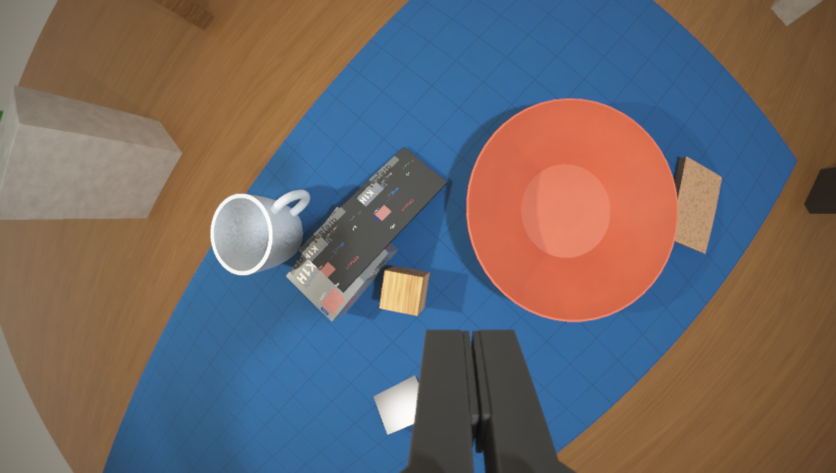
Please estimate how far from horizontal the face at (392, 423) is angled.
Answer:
Around 31 deg.
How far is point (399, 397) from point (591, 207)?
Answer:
Around 31cm.
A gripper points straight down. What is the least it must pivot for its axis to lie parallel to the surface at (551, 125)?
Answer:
Around 42 deg.
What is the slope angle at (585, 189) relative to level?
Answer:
Around 0 deg.
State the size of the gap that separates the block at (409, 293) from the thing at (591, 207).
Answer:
Around 6cm.
